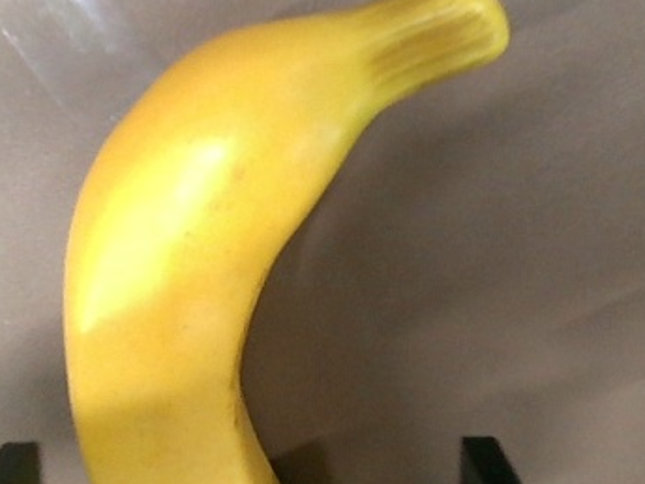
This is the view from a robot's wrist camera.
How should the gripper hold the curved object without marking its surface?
Gently, around its middle

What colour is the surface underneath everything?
Greyish brown

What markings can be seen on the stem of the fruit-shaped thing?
Darker lengthwise grooves

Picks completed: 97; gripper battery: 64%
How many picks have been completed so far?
So far, 97 picks have been completed.

I need the depth offset of point (38, 301) relative to point (214, 239), please. A rough figure will do.
Along the optical axis, point (38, 301) is offset behind point (214, 239) by 38 mm.

